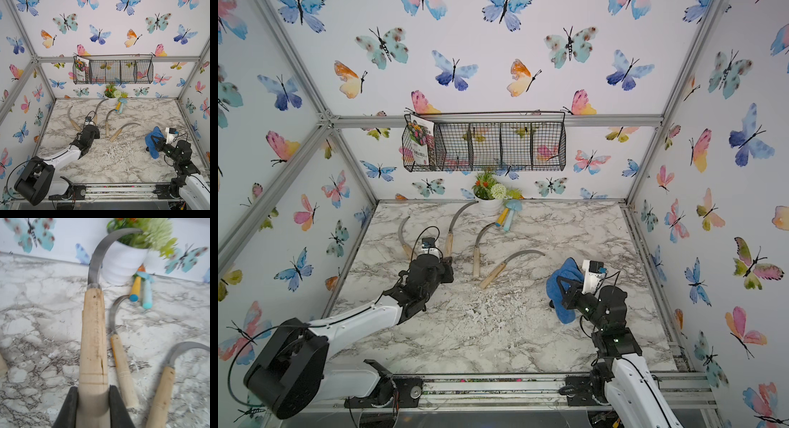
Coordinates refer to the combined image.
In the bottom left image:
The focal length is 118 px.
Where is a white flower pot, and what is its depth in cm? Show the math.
Pixel: (122, 265)
Edge pixels: (110, 283), (130, 246)
Apparent size = √((130 − 110)² + (283 − 246)²) = 42 px
Physical size ≈ 10.6 cm
Depth = focal length × physical size / apparent size = 118 × 10.6 / 42 = 29.8 cm
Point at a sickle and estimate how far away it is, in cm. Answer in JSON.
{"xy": [93, 336], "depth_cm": 9.3}
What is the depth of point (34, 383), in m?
0.200
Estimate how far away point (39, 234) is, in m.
0.371
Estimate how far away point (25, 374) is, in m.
0.205
